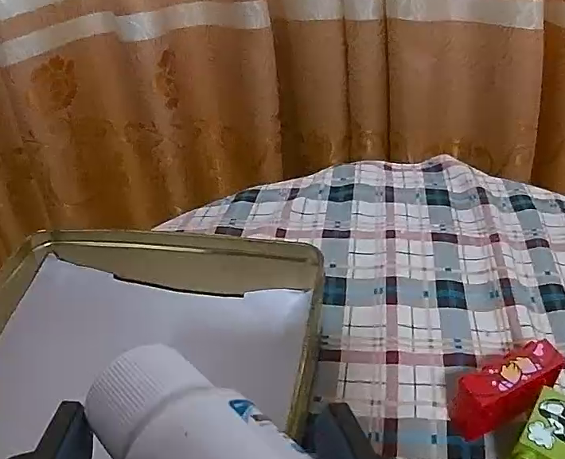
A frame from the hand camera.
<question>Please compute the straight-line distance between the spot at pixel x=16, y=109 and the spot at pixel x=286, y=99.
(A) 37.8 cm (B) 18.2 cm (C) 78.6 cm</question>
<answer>(A) 37.8 cm</answer>
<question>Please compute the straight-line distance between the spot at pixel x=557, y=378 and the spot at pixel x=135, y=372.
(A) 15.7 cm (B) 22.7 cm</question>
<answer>(B) 22.7 cm</answer>
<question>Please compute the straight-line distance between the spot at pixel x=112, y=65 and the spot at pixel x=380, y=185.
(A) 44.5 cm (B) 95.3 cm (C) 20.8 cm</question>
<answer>(A) 44.5 cm</answer>
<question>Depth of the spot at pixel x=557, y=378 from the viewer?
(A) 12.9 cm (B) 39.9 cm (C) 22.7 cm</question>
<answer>(C) 22.7 cm</answer>
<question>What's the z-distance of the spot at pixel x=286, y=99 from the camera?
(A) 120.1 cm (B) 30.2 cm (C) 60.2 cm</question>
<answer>(C) 60.2 cm</answer>
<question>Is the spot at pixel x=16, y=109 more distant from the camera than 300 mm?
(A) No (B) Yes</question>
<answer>(B) Yes</answer>
